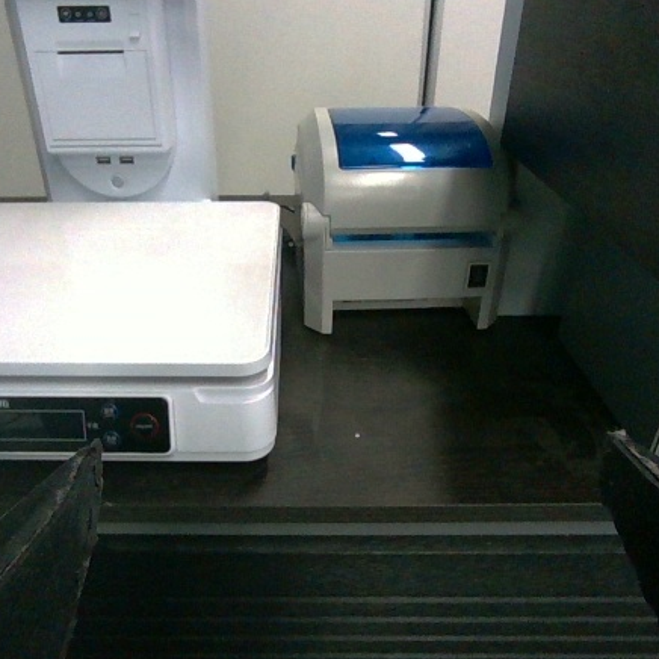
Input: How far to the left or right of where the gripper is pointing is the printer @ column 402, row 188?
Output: Measured sideways from the fingers, the position of the printer @ column 402, row 188 is 7.6 cm right.
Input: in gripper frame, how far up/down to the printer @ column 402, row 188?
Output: The gripper's vertical error to the printer @ column 402, row 188, expressed in its own frame, is 7.9 cm down.
